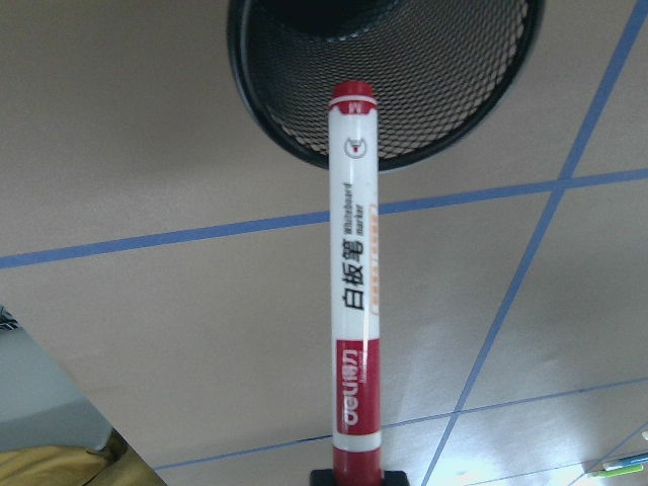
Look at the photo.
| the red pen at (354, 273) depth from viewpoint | 136 mm |
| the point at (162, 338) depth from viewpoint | 415 mm |
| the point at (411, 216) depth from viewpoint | 347 mm |
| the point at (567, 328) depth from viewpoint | 511 mm |
